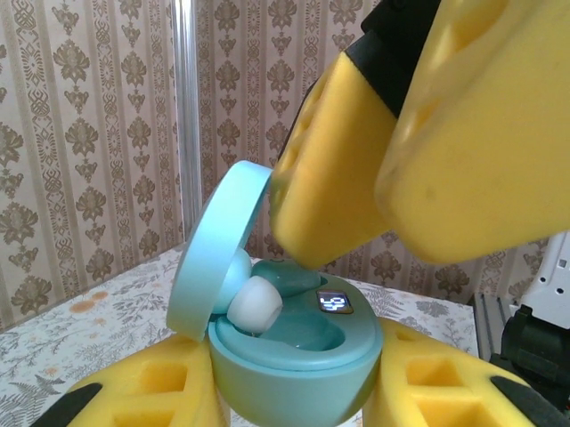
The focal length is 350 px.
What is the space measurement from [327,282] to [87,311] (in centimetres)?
64.8

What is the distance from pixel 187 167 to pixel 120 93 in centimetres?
25.6

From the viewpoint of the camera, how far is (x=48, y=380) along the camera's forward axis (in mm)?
465

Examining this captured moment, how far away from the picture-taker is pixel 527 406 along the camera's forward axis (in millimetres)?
61

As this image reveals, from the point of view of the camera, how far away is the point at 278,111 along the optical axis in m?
0.81

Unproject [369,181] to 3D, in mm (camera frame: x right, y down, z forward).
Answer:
(23, -9, 97)

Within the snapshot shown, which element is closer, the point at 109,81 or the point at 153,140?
the point at 109,81

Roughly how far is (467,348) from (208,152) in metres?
0.73

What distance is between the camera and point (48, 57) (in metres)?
0.59

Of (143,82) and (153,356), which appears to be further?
(143,82)

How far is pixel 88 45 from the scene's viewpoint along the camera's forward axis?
0.65 metres

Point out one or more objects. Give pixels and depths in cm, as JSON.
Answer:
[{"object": "small display", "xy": [335, 303], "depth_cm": 9.7}, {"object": "open charging case", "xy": [294, 365], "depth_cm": 7.3}, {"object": "teal earbud", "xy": [283, 277], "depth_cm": 9.9}, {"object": "round lid", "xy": [214, 249], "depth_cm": 7.5}]

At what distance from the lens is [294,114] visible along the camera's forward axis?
79.7 centimetres

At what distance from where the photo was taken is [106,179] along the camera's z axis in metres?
0.73

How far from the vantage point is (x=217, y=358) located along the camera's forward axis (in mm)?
78

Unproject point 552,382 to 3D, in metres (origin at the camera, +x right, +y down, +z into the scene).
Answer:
(0.295, 0.188, 0.384)

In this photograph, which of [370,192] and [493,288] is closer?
[370,192]

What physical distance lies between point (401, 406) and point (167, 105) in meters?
0.91
